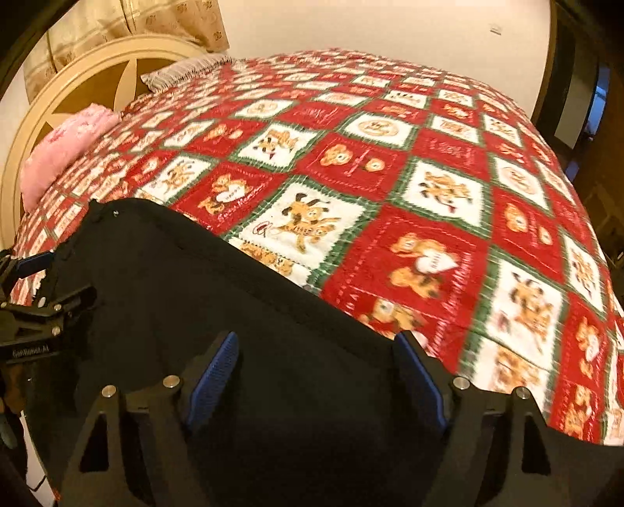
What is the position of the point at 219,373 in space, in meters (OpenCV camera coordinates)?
(-0.041, 0.045, 0.090)

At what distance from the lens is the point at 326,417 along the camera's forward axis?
10.4cm

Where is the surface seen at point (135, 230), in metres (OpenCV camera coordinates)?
(-0.173, -0.037, 0.182)

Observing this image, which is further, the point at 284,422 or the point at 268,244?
the point at 268,244

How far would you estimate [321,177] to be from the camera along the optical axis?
211 millimetres

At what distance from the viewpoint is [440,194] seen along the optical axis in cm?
18.8

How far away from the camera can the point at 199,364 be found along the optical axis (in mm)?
83

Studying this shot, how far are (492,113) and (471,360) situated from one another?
50.3 centimetres

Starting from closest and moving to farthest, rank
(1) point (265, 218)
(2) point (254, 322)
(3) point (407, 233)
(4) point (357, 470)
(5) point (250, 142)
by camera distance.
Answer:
1. (4) point (357, 470)
2. (2) point (254, 322)
3. (3) point (407, 233)
4. (1) point (265, 218)
5. (5) point (250, 142)

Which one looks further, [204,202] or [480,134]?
[480,134]

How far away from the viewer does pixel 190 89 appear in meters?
0.616

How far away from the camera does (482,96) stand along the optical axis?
0.364 meters

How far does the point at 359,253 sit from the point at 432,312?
0.206 feet

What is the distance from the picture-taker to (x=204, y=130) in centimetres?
30.3

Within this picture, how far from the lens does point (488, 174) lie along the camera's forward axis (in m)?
0.204

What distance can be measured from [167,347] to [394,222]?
183mm

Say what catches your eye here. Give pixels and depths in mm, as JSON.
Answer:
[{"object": "pants", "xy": [194, 288], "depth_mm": 151}]

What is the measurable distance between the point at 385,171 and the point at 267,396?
8.26 inches
